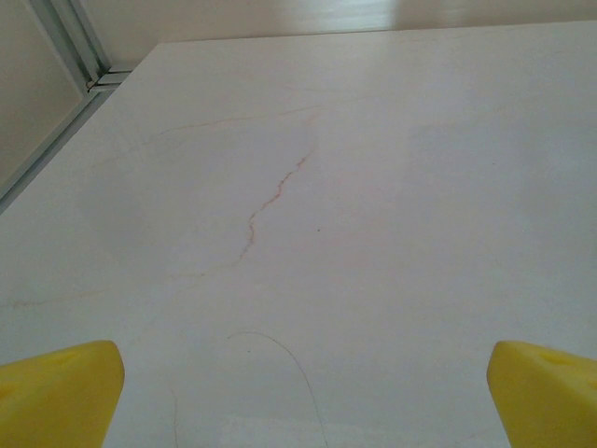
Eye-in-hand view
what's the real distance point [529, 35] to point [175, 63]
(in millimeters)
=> 356
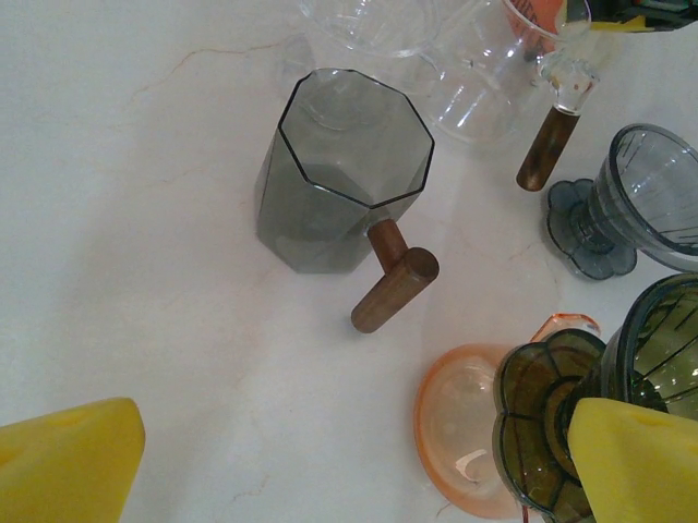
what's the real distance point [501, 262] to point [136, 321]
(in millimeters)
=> 260
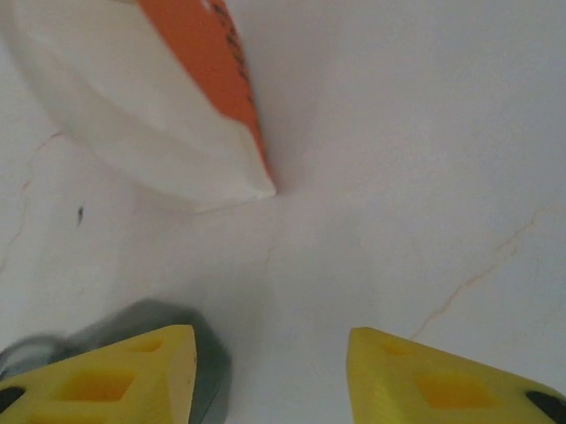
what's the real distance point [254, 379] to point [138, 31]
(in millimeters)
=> 196
